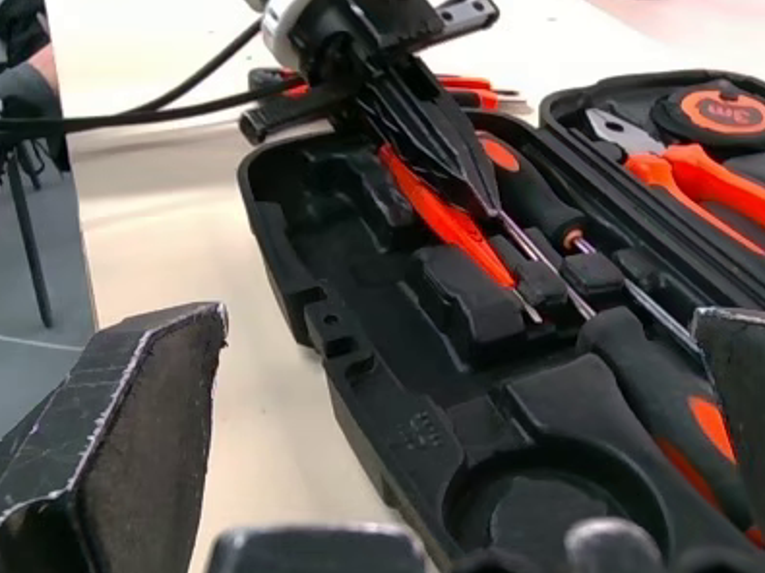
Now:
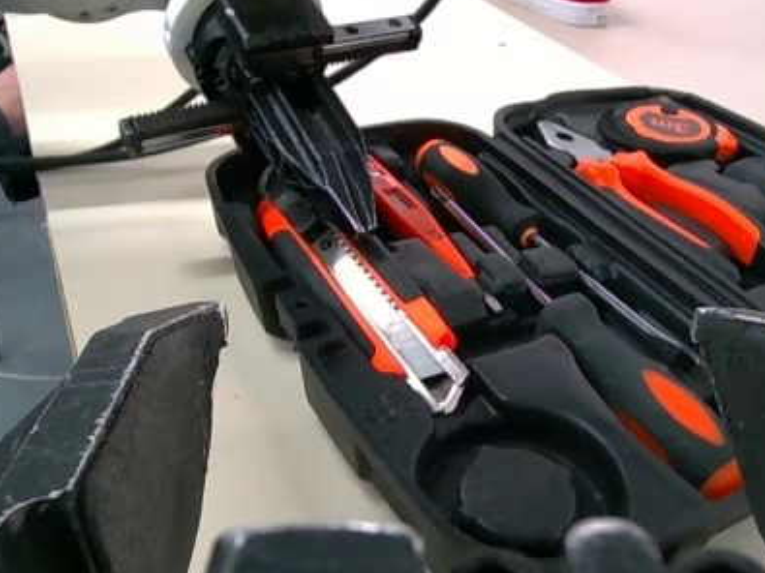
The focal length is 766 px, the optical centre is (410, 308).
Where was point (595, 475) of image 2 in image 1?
[635, 512]
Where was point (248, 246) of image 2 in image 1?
[279, 250]
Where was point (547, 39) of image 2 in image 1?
[599, 12]
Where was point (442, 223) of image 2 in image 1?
[481, 225]
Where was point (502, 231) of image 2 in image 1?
[544, 234]
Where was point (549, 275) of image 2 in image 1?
[592, 285]
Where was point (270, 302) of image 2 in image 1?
[299, 314]
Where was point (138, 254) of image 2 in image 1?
[168, 254]
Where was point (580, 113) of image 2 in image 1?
[632, 99]
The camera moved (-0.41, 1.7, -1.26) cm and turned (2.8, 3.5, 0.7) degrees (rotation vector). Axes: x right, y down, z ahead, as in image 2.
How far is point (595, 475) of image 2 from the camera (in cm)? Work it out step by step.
In image 1: (635, 512)
Lens distortion: small
Without the rotation = (635, 512) rotated by (-2.8, -3.5, -0.7) degrees = (590, 547)
Disparity in y = 547 - 475 = 72 px
Pixels from centre = 547 - 308 = 239 px
Depth = (focal length × move down - pixels from centre × move ahead) / disparity = (766 × 1.7 - 239 × (-1.26)) / 72 = (1302.2 - (-301.14)) / 72 = 1603.34 / 72 = 22.3 cm
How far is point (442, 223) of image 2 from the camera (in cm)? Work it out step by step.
In image 1: (481, 225)
Lens distortion: small
Without the rotation = (481, 225) rotated by (-2.8, -3.5, -0.7) degrees = (433, 262)
Disparity in y = 262 - 223 = 39 px
Pixels from centre = 262 - 308 = -46 px
Depth = (focal length × move down - pixels from centre × move ahead) / disparity = (766 × 1.7 - (-46) × (-1.26)) / 39 = (1302.2 - 57.96) / 39 = 1244.24 / 39 = 31.9 cm
